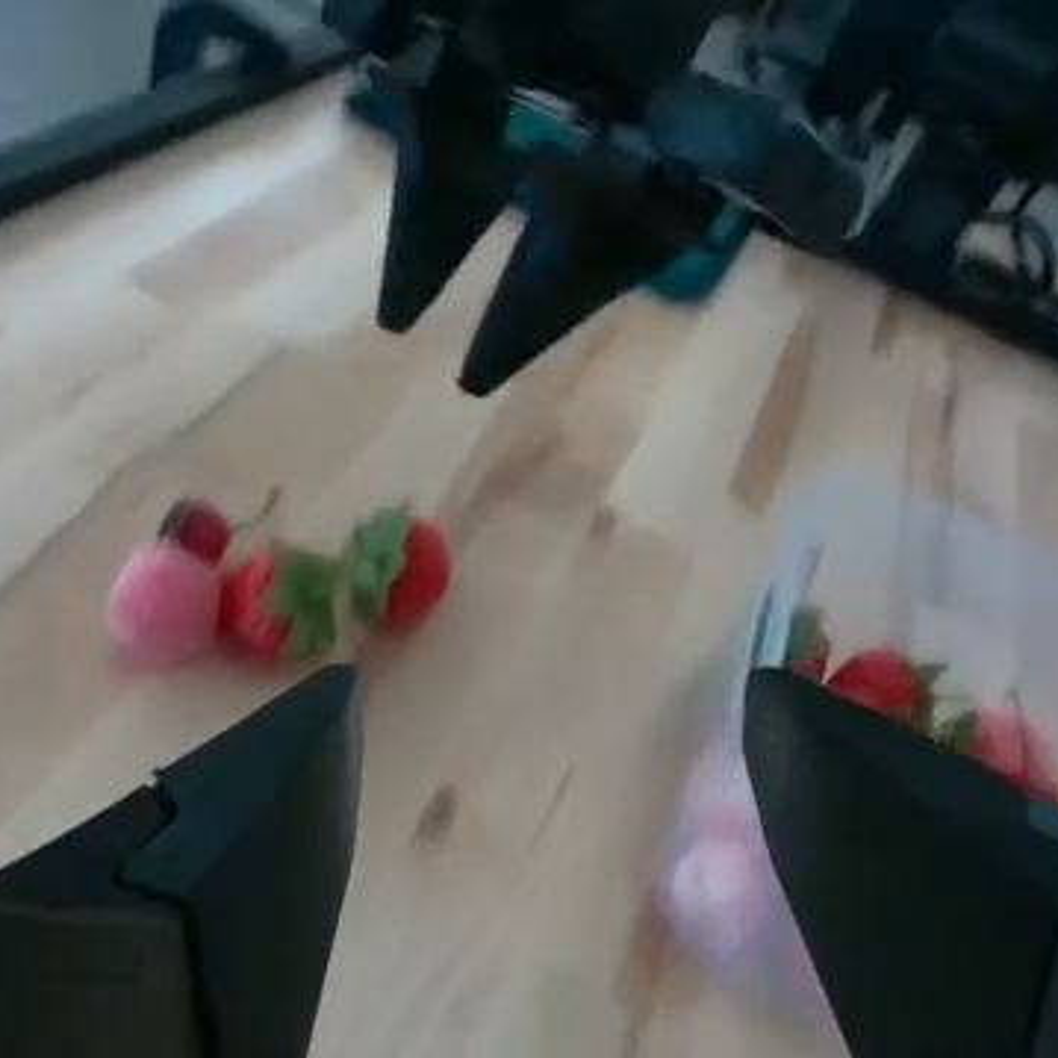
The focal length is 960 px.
Q: To get the pink fruit at pixel (163, 593) centred in the shot as soon as possible, should the camera turn right or left?
A) right
B) left
A: B
Q: To guide a person at the camera from the pink fruit at pixel (163, 593) to the red strawberry at pixel (393, 546), do I say go left or right?
A) left
B) right
A: B
